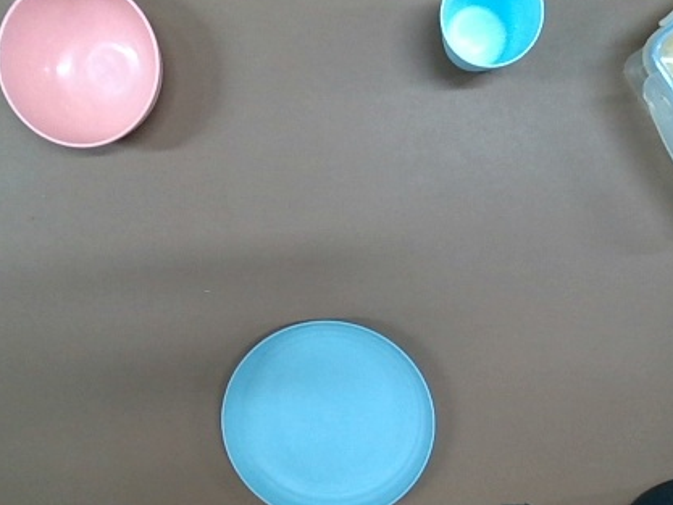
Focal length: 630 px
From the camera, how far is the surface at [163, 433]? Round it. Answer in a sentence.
From where the picture was taken, the surface at [163, 433] is about 0.61m away.
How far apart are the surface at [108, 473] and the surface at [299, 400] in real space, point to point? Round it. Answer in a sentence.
A string stretched from the surface at [108, 473] to the surface at [299, 400] would measure 0.21m.
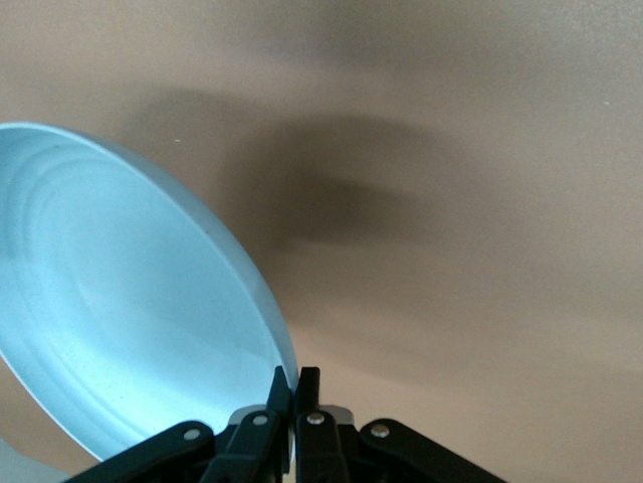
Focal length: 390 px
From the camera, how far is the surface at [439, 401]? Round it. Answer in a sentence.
From where the picture was taken, the surface at [439, 401] is about 0.31m away.
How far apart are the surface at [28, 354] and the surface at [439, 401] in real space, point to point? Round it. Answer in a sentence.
A string stretched from the surface at [28, 354] to the surface at [439, 401] would measure 0.29m.
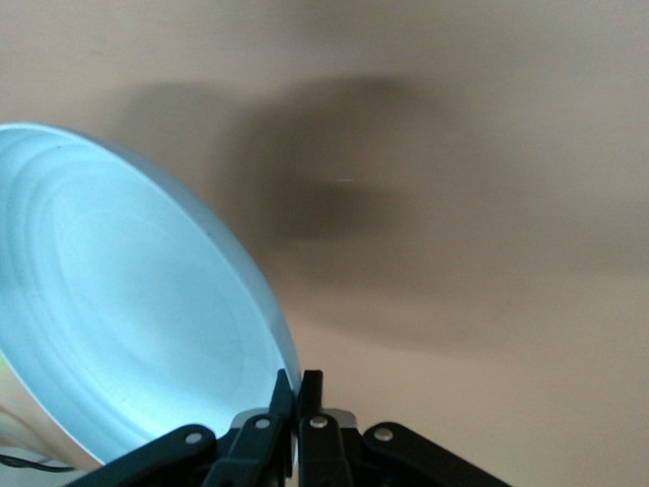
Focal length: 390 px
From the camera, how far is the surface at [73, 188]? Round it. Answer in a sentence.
From where the picture was taken, the surface at [73, 188] is about 0.17m away.
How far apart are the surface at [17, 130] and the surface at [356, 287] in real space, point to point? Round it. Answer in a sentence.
A string stretched from the surface at [17, 130] to the surface at [356, 287] would measure 0.22m.
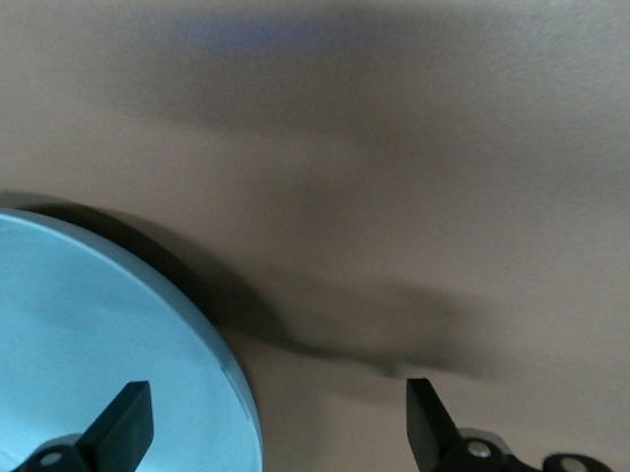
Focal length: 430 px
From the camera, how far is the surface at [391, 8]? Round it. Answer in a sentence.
From where the picture was taken, the surface at [391, 8] is about 0.12m away.
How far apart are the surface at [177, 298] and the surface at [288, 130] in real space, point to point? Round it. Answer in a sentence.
A string stretched from the surface at [177, 298] to the surface at [288, 130] would measure 0.07m.
